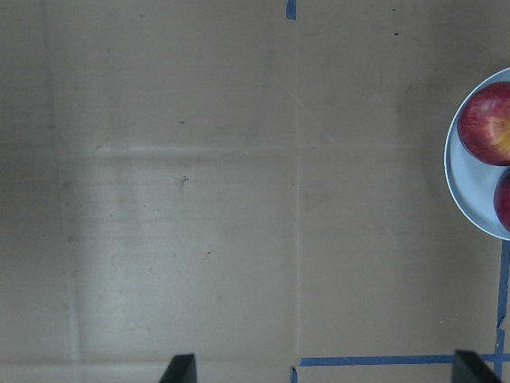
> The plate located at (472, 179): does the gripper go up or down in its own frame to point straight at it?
up
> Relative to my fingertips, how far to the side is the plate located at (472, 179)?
right: 18.1 cm
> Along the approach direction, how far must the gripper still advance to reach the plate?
29.9 cm
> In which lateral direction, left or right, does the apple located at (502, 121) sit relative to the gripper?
right
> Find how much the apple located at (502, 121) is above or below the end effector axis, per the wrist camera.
up: 11.6 cm
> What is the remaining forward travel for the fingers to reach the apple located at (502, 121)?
22.9 cm
